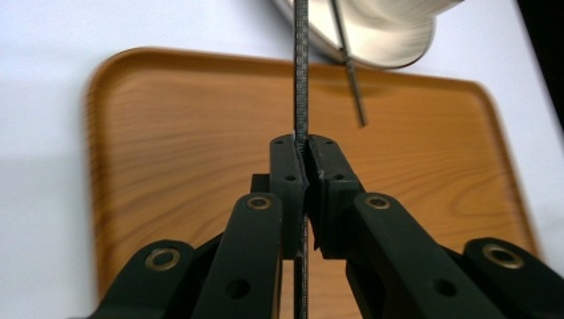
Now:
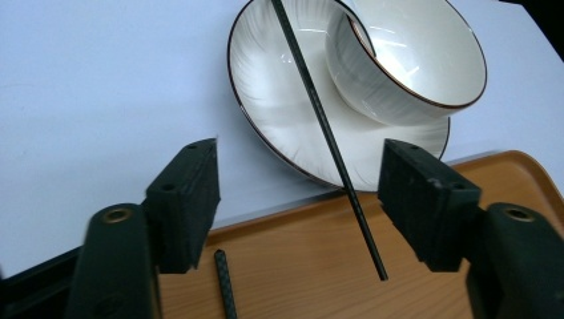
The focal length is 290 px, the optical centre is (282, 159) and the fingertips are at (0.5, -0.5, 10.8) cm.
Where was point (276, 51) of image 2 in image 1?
out of view
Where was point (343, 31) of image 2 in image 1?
out of view
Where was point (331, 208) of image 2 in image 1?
[322, 75]
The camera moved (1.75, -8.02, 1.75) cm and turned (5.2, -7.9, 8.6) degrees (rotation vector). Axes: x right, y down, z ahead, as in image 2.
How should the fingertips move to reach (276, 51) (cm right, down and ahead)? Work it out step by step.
Same point in image 1: out of view, so can't triangulate
Depth: about 23.0 cm
Right of the camera = (x - centre x) * depth / focal length = (276 - 282) * 23.0 / 290 = -0.5 cm
Down from the camera = (y - centre y) * depth / focal length = (51 - 159) * 23.0 / 290 = -8.6 cm
From the fingertips = (right, down, depth) - fingertips = (-0.5, -8.6, 23.0) - (0.5, -0.5, 10.8) = (-1.0, -8.1, 12.2) cm
Would closing now pinch that exact spot? no
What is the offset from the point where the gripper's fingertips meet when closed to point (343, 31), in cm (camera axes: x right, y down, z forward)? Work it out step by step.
Same point in image 1: out of view, so can't triangulate
Depth: about 17.3 cm
Right of the camera = (x - centre x) * depth / focal length = (343 - 282) * 17.3 / 290 = 3.6 cm
Down from the camera = (y - centre y) * depth / focal length = (31 - 159) * 17.3 / 290 = -7.6 cm
From the fingertips = (right, down, depth) - fingertips = (3.6, -7.6, 17.3) - (0.5, -0.5, 10.8) = (3.1, -7.1, 6.5) cm
Would closing now pinch that exact spot? no
